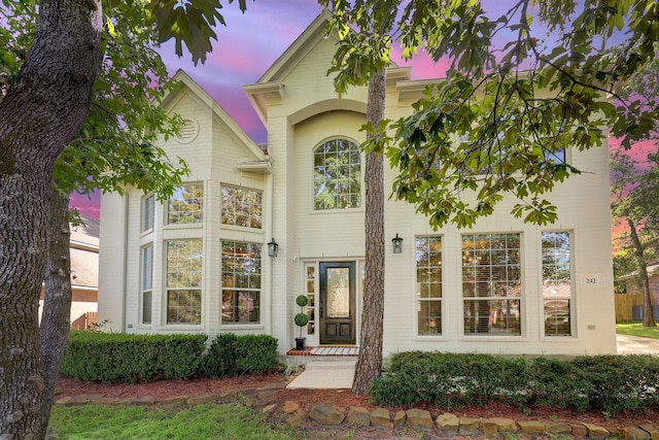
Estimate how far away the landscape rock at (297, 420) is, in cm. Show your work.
Endpoints: (287, 420), (306, 419)
Physical size: about 24.7 cm
Size in the image = sqrt((306 - 287)^2 + (420 - 419)^2) = 19 px
Focal length: about 400 px
Distance = focal length * physical size / size in the image = 400 * 24.7 / 19 = 520.0 cm
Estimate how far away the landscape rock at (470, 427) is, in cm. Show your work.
Endpoints: (459, 425), (479, 425)
Physical size: about 25.4 cm
Size in the image = 479 - 459 = 20 px
Distance = focal length * physical size / size in the image = 400 * 25.4 / 20 = 508.0 cm
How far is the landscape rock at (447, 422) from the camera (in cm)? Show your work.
Endpoints: (435, 422), (459, 422)
Physical size: about 30.2 cm
Size in the image = 459 - 435 = 24 px
Distance = focal length * physical size / size in the image = 400 * 30.2 / 24 = 503.3 cm
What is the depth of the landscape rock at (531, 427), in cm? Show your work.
Endpoints: (518, 427), (545, 427)
Physical size: about 31.6 cm
Size in the image = 545 - 518 = 27 px
Distance = focal length * physical size / size in the image = 400 * 31.6 / 27 = 468.1 cm
